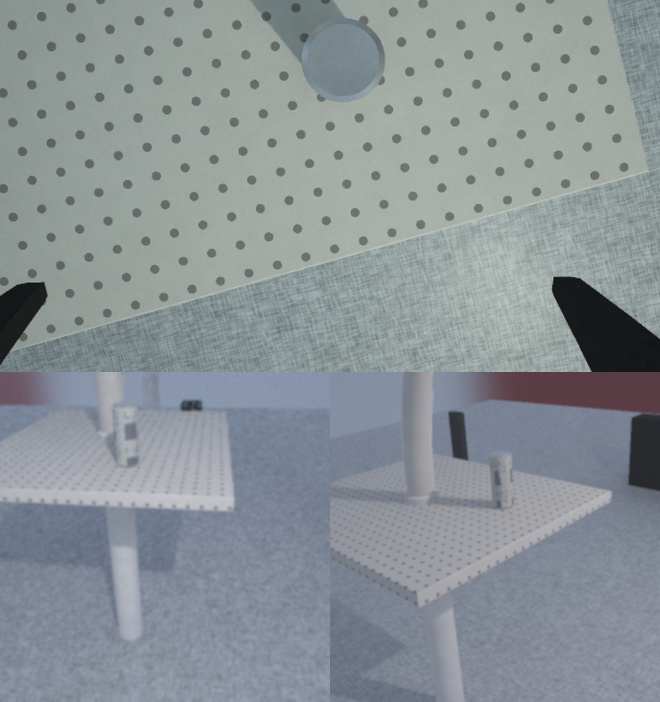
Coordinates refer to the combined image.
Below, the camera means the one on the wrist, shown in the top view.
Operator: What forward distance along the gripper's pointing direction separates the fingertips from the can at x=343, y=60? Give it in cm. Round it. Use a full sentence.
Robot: Along the gripper's pointing direction, the can at x=343, y=60 lies ahead of the fingertips by 25 cm.
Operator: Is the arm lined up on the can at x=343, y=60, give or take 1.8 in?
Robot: Yes
